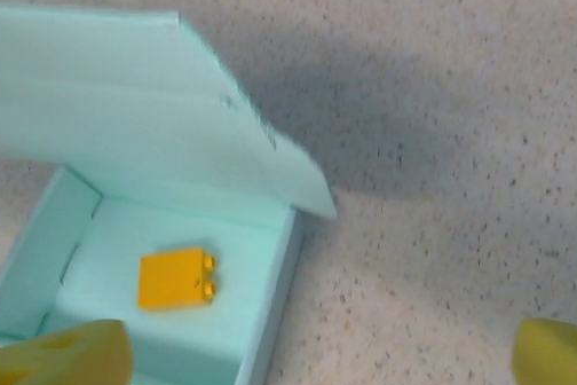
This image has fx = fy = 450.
**Suppose another picture is butted against this photo's left edge. Is the small orange plastic brick at pixel (176, 277) nearer that shared border than the opposite edge?**
Yes.

**If the gripper moved right, as seen from its wrist camera, would that carry it toward the small orange plastic brick at pixel (176, 277)?**
No.

